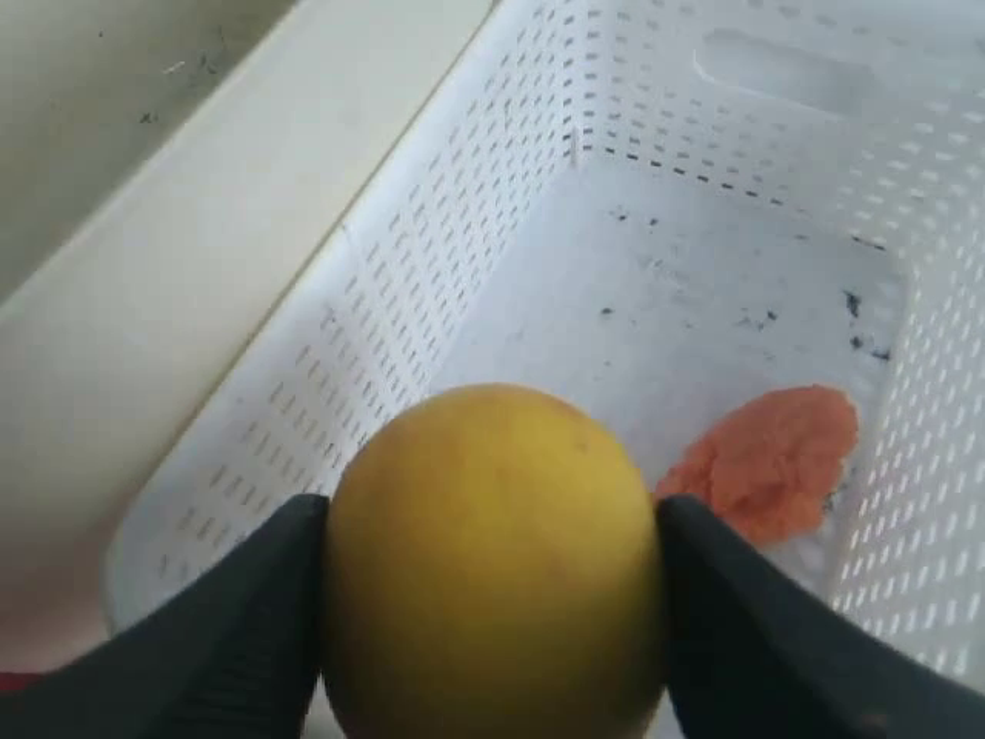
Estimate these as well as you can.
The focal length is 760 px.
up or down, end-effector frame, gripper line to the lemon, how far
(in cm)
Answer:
2.0 centimeters up
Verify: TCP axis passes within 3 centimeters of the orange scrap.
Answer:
no
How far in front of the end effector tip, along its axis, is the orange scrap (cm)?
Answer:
6.6 centimeters
